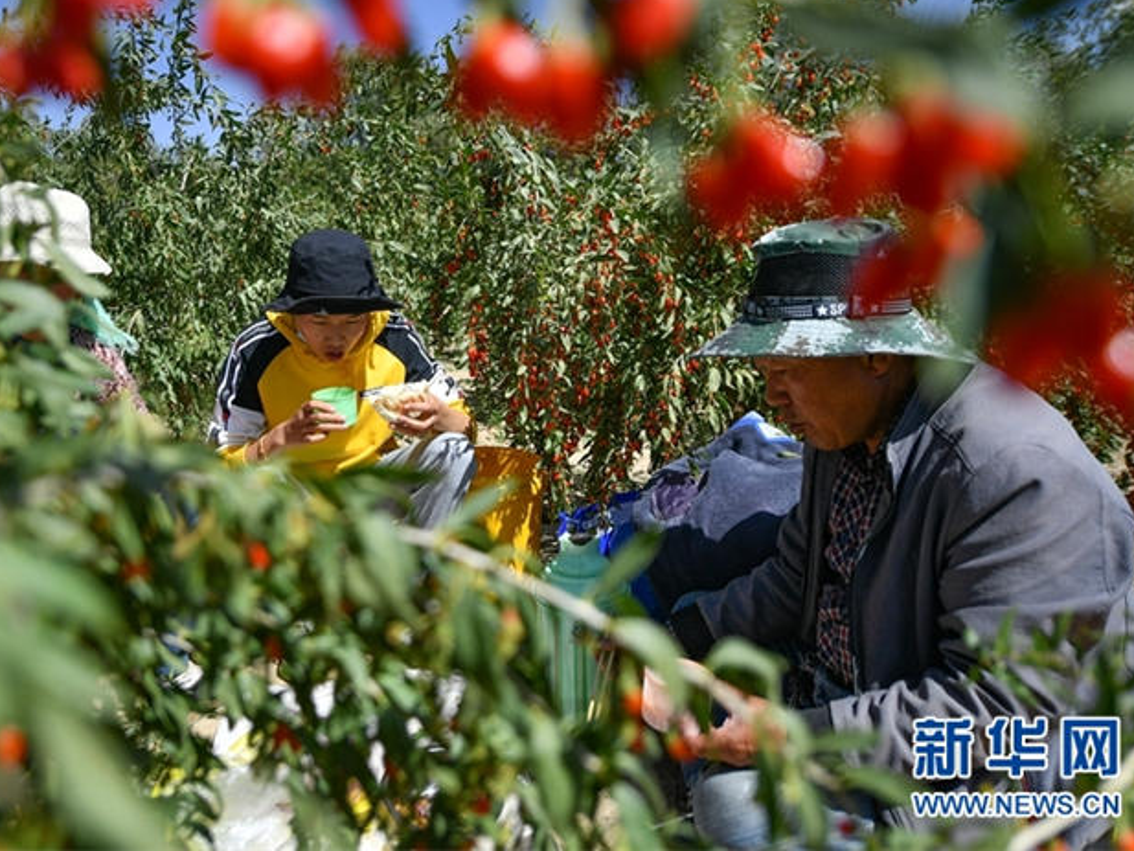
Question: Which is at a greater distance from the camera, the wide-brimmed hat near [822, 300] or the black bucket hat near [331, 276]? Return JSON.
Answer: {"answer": "black bucket hat"}

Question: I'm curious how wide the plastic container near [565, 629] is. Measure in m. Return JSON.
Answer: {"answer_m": 0.11}

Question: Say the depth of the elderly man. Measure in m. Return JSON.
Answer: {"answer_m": 1.82}

